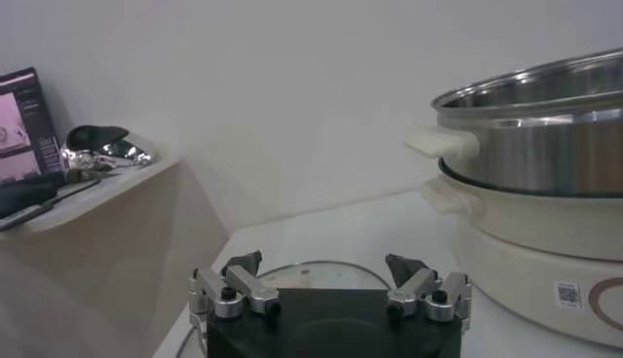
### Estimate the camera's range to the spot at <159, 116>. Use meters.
0.711 m

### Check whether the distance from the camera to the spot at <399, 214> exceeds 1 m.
No

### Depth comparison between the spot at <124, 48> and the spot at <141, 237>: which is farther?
The spot at <141, 237>

